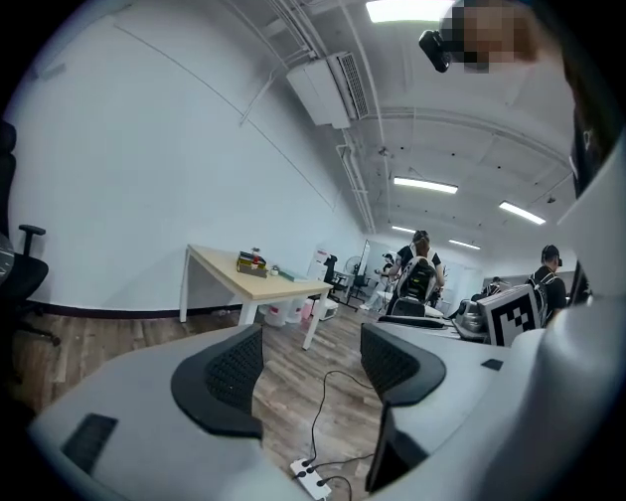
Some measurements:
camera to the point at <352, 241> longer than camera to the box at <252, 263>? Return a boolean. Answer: true
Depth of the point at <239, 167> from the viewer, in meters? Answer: around 1.401 meters
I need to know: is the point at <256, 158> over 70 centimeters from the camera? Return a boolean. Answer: true
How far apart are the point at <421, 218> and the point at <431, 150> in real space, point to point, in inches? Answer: around 136.1 inches
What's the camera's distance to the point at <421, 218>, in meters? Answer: around 5.048 meters
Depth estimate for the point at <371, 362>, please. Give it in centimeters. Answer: around 7.6 centimeters
